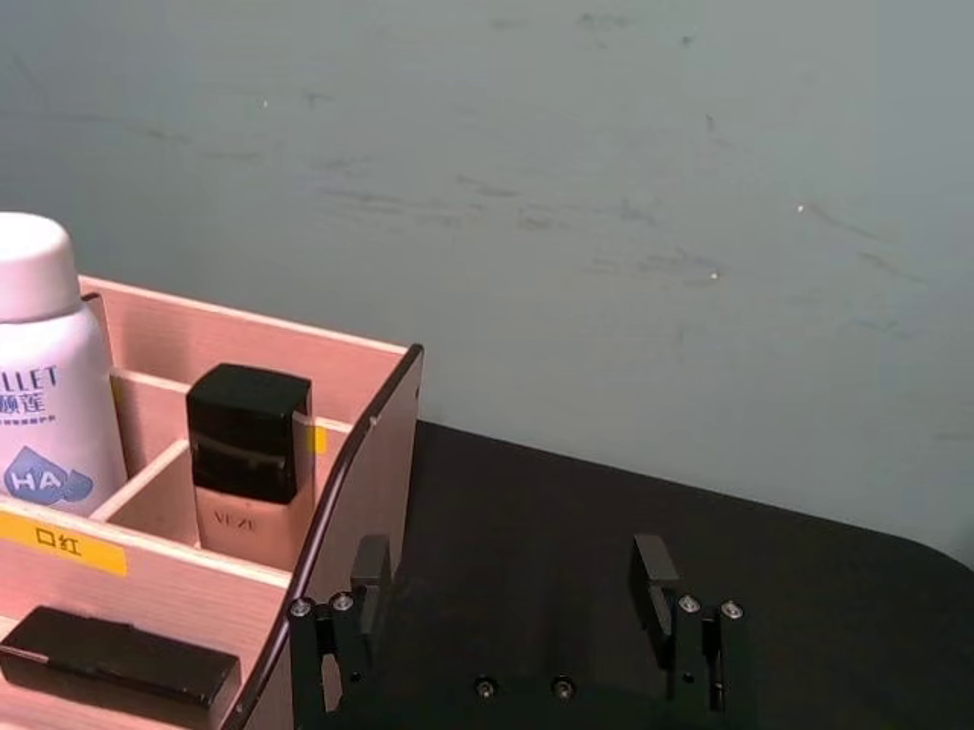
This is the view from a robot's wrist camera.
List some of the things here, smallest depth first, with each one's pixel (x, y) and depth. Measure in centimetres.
1. wooden organizer box: [137, 560], 19.8 cm
2. white plastic bottle: [61, 441], 21.2 cm

